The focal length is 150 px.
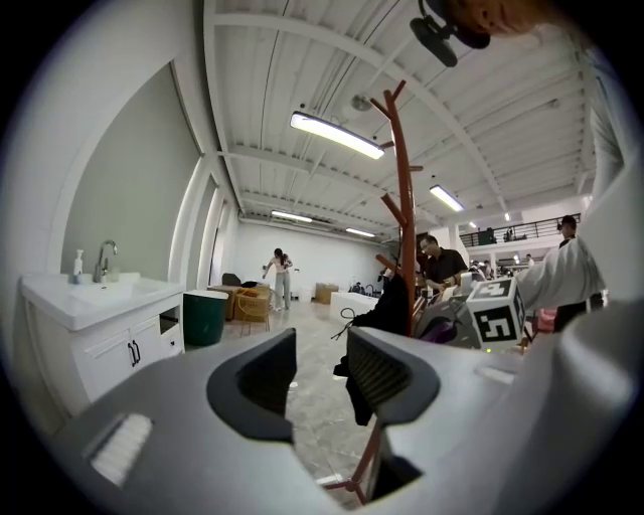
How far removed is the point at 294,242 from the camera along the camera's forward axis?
472.6 cm

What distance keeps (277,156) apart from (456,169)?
2975 millimetres

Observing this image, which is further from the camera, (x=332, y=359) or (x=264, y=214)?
(x=264, y=214)

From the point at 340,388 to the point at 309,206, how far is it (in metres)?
3.916

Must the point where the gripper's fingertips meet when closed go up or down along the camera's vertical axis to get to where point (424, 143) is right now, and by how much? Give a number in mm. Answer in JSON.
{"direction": "up", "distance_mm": 1607}

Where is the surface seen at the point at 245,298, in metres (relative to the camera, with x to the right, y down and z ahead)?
(-1.402, 0.732, 2.422)

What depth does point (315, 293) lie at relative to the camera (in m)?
4.942

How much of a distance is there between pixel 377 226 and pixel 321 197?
7.350 feet

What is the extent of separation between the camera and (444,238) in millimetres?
3826

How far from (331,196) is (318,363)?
330.0 centimetres

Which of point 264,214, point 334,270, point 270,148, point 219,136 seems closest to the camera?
point 219,136

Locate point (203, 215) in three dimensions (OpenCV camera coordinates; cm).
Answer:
(-213.9, -71.6, 221.0)

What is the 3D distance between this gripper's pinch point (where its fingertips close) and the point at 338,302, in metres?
3.298

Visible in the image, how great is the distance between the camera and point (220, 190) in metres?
2.552

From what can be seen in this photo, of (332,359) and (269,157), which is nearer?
(332,359)

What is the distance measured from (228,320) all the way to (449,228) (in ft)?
18.275

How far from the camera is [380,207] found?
372.5 centimetres

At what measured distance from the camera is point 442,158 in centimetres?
173.6

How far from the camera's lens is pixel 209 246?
2489 millimetres

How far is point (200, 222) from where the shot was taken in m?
2.146

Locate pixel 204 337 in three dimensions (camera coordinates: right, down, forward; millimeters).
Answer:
(-1380, 931, 1346)

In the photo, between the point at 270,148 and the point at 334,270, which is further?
the point at 334,270

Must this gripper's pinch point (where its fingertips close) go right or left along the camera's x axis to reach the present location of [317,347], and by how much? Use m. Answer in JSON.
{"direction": "left", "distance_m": 0.117}

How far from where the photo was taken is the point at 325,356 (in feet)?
5.505

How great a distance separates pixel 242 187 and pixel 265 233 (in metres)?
1.609

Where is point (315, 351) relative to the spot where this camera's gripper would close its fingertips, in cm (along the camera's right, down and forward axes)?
(-13.7, 118.0, 166.6)

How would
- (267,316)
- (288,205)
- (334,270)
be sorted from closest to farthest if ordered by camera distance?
(267,316) < (288,205) < (334,270)
